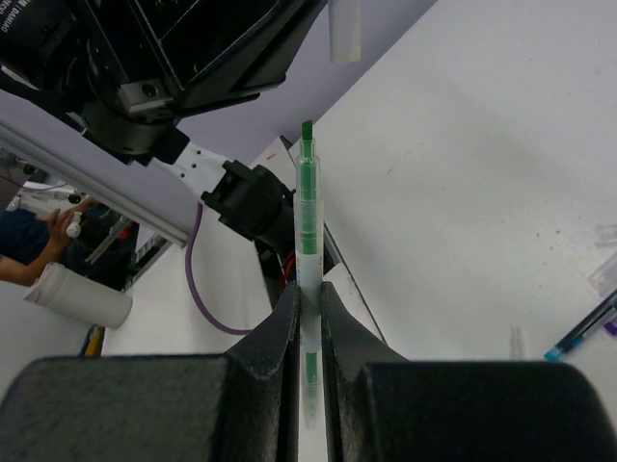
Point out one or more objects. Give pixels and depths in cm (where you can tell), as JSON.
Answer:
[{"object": "clear-barrelled green pen", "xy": [307, 217]}, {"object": "blue pen", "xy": [578, 332], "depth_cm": 27.6}]

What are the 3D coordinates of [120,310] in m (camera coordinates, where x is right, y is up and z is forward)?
(-0.438, -0.164, 0.840)

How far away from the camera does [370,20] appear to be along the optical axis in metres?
0.68

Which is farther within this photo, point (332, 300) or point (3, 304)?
point (3, 304)

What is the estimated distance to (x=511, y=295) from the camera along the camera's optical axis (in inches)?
12.81

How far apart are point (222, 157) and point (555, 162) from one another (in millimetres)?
363

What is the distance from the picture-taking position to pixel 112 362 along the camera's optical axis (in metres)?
0.03

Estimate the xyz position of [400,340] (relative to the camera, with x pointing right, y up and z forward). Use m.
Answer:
(0.084, -0.103, 0.376)

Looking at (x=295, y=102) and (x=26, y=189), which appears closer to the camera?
(x=295, y=102)

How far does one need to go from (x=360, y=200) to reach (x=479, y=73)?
22.6 centimetres

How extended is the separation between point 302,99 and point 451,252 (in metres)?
0.48

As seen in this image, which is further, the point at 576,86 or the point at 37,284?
the point at 37,284

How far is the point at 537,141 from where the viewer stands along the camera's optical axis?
0.38 m

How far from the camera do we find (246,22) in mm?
131

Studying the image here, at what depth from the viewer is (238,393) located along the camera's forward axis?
3.8 cm

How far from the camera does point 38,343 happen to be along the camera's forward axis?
2.44 metres

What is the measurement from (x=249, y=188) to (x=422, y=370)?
44.5 cm

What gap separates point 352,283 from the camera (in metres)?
0.45
